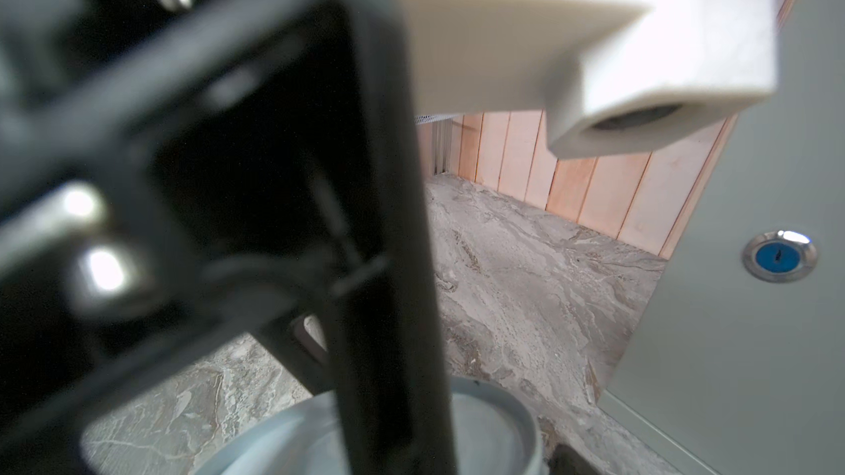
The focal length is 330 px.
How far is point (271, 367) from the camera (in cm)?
35.2
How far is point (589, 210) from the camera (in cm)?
59.2
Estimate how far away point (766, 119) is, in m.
0.166
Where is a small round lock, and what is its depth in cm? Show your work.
Position in the image: (779, 257)
Endpoints: (779, 230), (779, 282)
Apparent span = 282 − 230 = 52 px
Real span ≈ 2.7 cm
Depth = focal length × real span ÷ apparent span = 330 × 2.7 ÷ 52 = 17.1 cm
